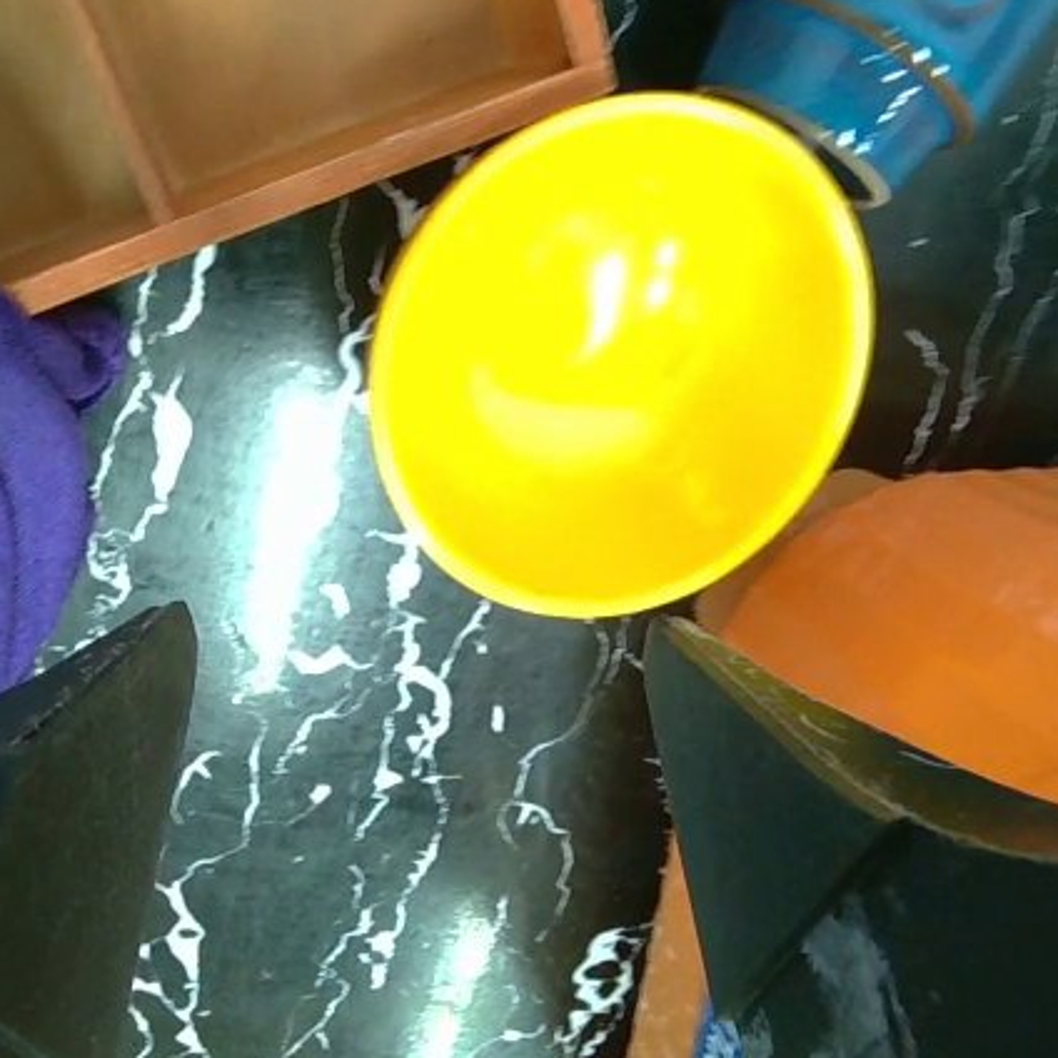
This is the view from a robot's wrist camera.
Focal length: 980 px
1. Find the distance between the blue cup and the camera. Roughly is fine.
About 18 cm.
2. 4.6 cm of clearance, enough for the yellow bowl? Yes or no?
No.
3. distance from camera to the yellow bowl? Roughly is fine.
About 23 cm.
